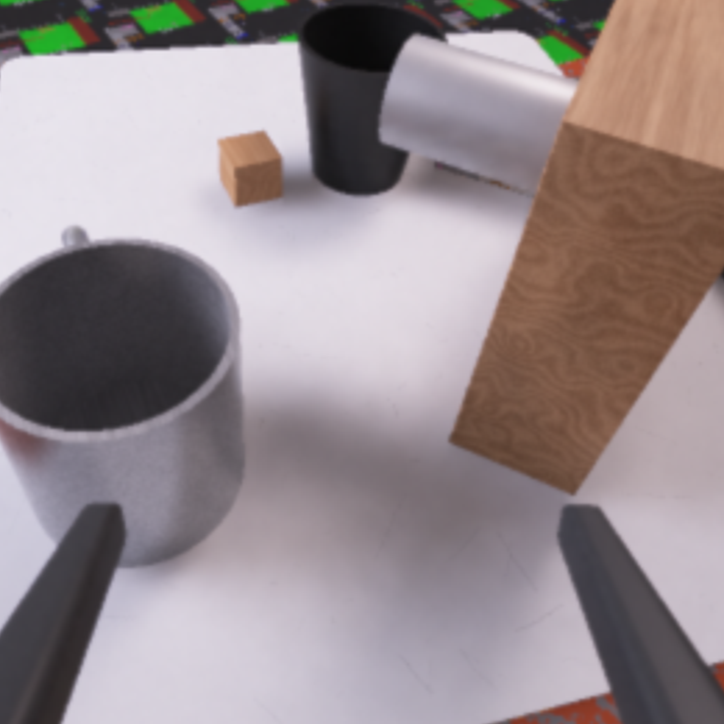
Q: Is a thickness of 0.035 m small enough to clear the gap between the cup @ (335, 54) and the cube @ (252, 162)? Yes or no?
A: No
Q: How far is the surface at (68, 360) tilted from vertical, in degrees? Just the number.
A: 0
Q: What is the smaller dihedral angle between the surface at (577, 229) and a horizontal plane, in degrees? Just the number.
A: 90
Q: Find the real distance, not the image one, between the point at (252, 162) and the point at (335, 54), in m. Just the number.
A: 0.080
